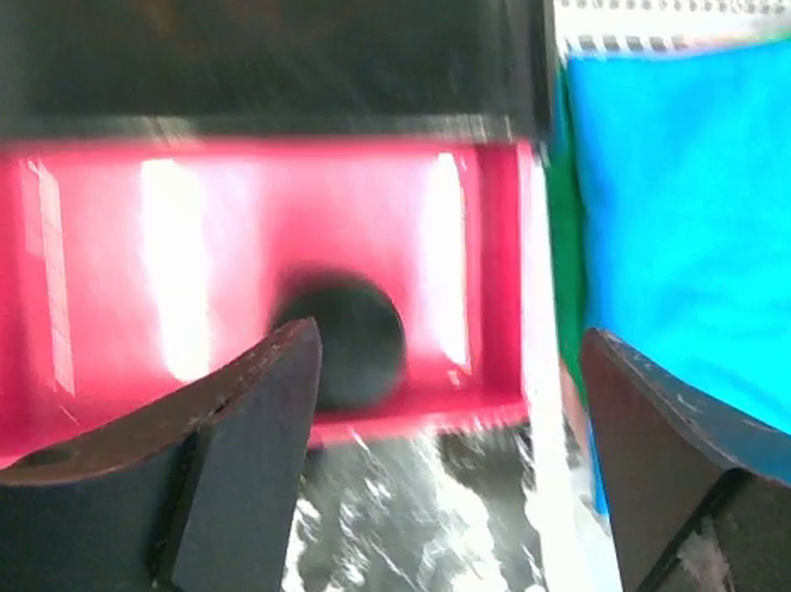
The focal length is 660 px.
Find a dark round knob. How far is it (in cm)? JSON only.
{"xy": [364, 345], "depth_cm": 20.7}
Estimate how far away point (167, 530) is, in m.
0.069
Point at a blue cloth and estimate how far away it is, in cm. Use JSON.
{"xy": [771, 184], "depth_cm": 31.8}
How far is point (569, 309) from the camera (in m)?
0.314
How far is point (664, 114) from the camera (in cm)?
31.6
